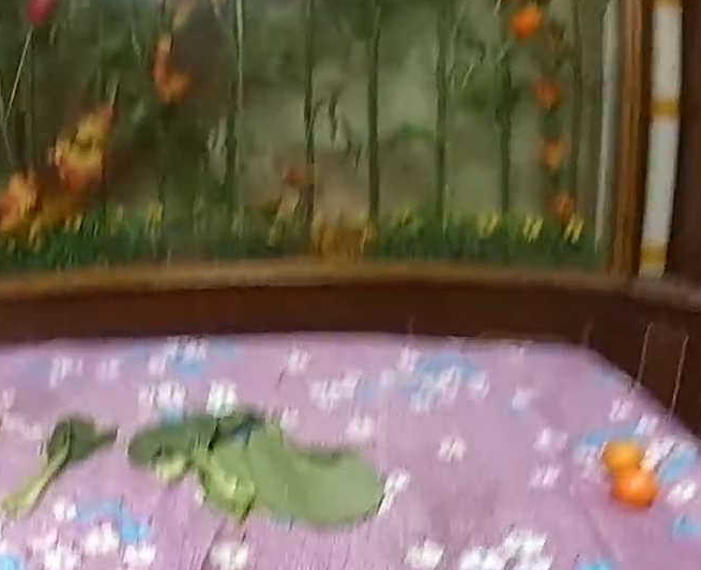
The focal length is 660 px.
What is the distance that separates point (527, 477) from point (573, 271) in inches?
43.07

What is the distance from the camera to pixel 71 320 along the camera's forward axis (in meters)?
1.367

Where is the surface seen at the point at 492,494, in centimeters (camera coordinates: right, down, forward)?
(10.2, 14.5, 44.1)

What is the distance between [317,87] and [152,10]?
0.408 m

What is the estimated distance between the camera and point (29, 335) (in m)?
1.364

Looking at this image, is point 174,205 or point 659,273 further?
point 659,273

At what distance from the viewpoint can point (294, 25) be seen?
4.562ft

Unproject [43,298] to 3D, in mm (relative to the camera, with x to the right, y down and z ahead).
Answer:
(-674, 0, 1350)

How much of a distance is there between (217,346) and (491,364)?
0.315m

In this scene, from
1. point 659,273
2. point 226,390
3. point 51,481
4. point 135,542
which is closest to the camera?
point 135,542

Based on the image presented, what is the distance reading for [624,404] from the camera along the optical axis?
608 mm

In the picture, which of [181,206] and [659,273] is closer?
[181,206]

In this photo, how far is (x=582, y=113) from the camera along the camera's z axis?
1.491m

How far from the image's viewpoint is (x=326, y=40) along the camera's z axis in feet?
4.636

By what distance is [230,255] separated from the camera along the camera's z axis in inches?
57.09

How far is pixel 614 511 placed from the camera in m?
0.418

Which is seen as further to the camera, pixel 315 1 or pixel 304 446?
pixel 315 1

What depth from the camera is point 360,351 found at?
2.505 feet

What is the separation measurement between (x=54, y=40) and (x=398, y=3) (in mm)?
764

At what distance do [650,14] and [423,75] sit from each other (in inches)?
22.51

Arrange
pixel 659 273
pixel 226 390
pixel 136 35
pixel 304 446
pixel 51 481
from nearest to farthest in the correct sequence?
pixel 51 481
pixel 304 446
pixel 226 390
pixel 136 35
pixel 659 273

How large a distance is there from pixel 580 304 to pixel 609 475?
105.5 cm

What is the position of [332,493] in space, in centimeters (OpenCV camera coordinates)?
(-1.3, 14.2, 43.3)
